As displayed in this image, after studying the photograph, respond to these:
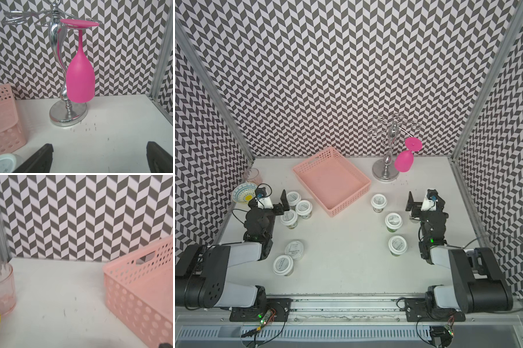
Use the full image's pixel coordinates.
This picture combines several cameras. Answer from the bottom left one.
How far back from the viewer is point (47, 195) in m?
0.42

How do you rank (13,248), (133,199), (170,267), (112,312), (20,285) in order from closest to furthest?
(112,312), (20,285), (133,199), (170,267), (13,248)

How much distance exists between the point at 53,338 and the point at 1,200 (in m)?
0.36

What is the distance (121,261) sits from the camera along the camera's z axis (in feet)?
1.07

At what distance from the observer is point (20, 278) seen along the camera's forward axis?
385 millimetres

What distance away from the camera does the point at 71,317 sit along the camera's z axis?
0.30 meters

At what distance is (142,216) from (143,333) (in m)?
0.27

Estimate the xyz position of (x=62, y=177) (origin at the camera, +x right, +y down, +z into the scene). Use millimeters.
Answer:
(-59, -195, 395)

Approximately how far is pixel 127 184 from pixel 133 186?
0.01 metres

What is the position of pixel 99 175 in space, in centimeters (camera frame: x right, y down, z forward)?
(2.9, -19.2, 39.2)

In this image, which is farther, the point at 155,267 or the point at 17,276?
the point at 155,267

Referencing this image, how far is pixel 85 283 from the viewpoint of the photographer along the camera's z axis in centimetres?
38.8

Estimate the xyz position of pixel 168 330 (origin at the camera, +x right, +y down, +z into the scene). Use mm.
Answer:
(102, 81, 233)

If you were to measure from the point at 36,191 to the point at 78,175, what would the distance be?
11.6 cm

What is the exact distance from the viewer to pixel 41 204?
16.88 inches

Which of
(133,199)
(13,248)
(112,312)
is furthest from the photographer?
(13,248)

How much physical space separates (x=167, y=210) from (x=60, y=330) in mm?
361

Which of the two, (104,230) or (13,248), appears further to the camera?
(13,248)

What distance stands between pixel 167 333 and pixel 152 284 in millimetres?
170

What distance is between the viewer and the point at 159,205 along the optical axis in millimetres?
423

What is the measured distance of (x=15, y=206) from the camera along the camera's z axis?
0.43 m

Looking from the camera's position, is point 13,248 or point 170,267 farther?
point 13,248

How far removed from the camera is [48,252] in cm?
49.4
